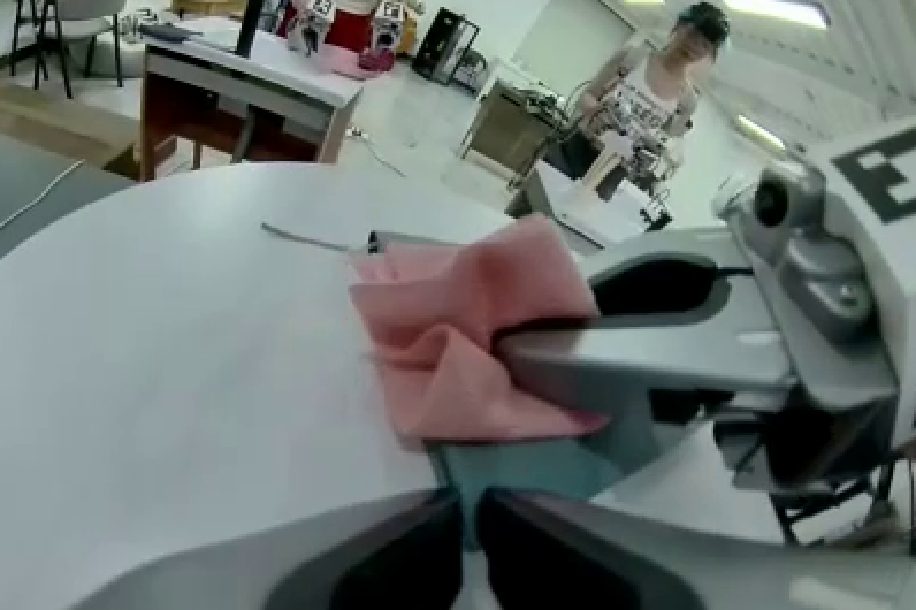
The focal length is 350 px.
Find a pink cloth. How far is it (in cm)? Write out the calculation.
Location: (436, 307)
Opposite edges: (463, 247), (502, 441)
Size in pixels = √((502 - 463)² + (441 - 247)²) = 198 px
Physical size ≈ 7.3 cm
Depth = focal length · physical size / size in pixels = 350 · 7.3 / 198 = 12.9 cm
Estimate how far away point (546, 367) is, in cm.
12.3
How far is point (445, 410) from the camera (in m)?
0.12
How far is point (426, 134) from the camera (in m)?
3.09
